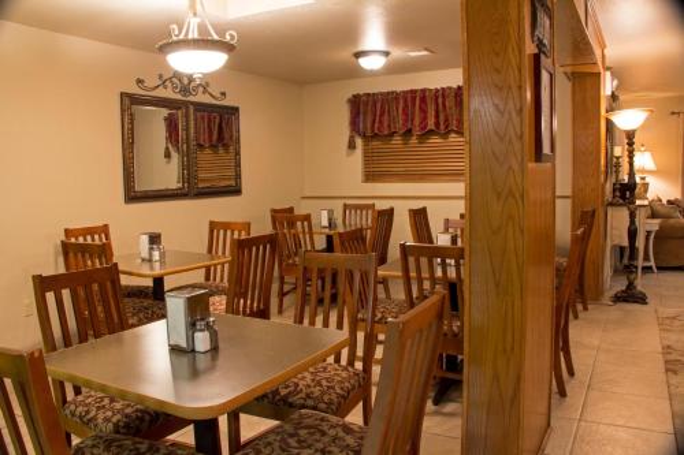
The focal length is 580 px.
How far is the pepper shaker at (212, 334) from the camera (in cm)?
188.8
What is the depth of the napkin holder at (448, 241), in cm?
368.9
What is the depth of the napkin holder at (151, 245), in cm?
389.6
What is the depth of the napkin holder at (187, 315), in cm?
186.2
